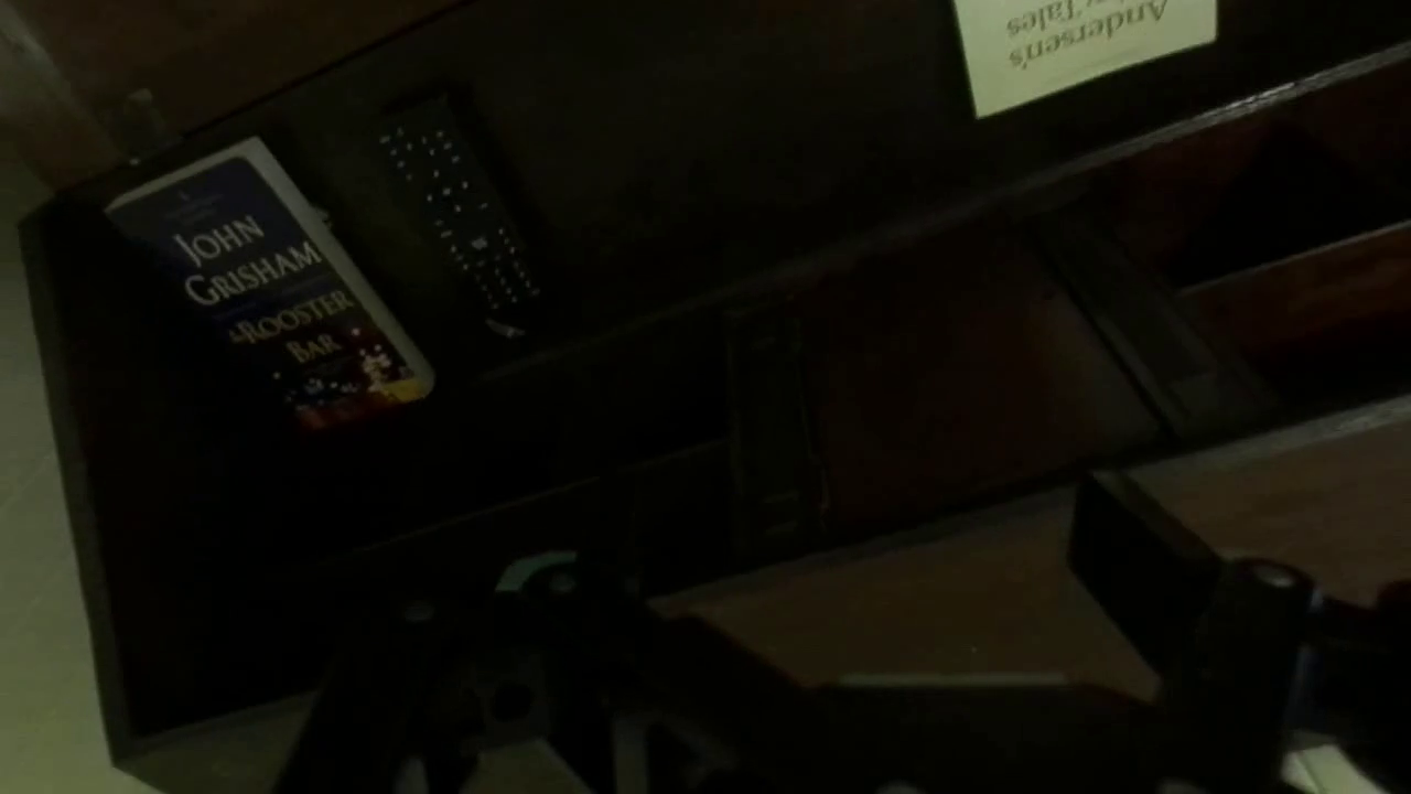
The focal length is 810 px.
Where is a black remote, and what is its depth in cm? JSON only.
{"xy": [428, 152], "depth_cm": 46.9}
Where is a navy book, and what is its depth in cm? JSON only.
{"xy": [223, 222], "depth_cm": 49.2}
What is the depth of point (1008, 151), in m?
0.508
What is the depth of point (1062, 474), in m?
0.348
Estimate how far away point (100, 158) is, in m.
0.496
